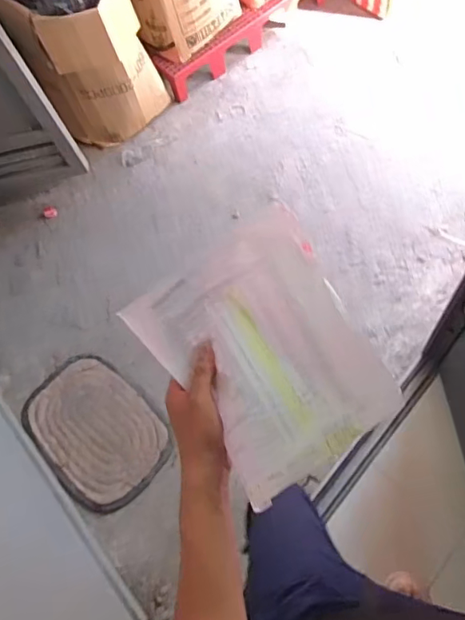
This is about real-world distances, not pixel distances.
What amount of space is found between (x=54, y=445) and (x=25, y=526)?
0.327m

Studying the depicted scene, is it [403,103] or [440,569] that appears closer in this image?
[440,569]

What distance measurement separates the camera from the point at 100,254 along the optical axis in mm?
1941

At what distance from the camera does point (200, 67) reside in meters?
2.157

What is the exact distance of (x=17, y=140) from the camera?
195.6 cm

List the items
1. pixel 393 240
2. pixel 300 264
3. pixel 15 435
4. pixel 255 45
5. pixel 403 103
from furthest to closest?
pixel 255 45, pixel 403 103, pixel 393 240, pixel 15 435, pixel 300 264

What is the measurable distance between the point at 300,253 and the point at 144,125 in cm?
173.5

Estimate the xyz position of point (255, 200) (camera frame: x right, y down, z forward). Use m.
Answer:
(0.093, -0.432, 1.972)

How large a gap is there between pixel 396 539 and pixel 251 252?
1107 millimetres

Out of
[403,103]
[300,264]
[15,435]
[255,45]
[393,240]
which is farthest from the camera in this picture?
[255,45]

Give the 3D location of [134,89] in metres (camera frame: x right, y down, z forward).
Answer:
(-0.370, -0.851, 1.967)

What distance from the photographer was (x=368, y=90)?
2102 mm

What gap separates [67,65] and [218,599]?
5.564ft

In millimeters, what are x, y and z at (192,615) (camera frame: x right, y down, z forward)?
(-32, 267, 487)

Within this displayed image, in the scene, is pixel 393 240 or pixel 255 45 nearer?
pixel 393 240

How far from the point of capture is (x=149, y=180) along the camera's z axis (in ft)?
6.700

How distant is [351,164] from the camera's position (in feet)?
6.343

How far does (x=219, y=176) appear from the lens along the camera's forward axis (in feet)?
6.668

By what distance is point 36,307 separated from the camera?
192.4 centimetres

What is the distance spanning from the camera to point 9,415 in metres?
1.747

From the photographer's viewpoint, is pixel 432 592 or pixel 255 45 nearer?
pixel 432 592

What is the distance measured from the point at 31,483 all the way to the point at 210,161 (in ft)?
4.194

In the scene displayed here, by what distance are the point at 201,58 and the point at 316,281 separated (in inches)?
73.26
